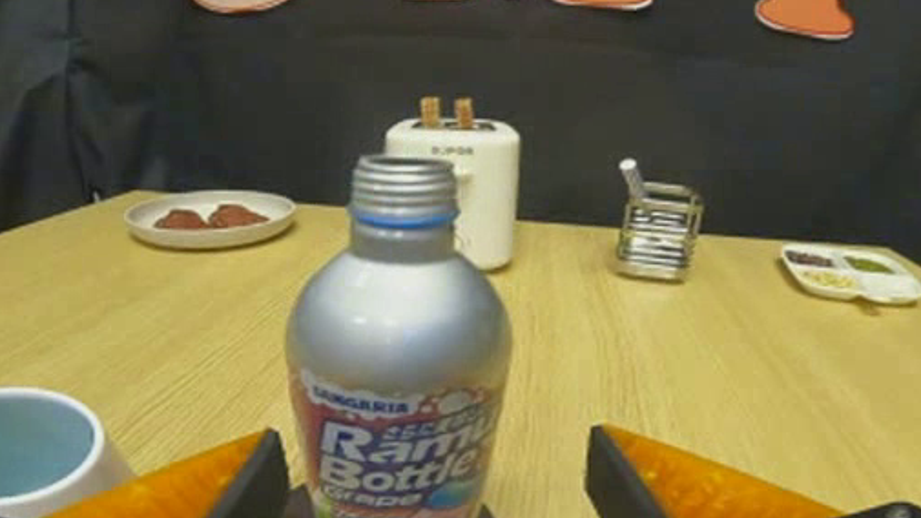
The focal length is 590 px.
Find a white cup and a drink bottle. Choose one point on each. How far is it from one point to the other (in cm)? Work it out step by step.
White cup: pixel (10, 453), depth ≈ 15.9 cm
Drink bottle: pixel (398, 393), depth ≈ 15.2 cm
Difference in the image plane ≈ 15.2 cm
Depth difference = 15.9 - 15.2 = 0.7 cm
Straight-line distance = √(difference in the image plane² + depth difference²) = √(15.2² + 0.7²) = 15.2 cm
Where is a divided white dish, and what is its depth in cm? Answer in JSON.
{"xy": [852, 272], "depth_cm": 49.5}
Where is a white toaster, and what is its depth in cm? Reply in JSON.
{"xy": [476, 186], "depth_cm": 56.0}
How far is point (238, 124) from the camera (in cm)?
94.2
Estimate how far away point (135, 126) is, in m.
0.993
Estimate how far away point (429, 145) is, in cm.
55.8
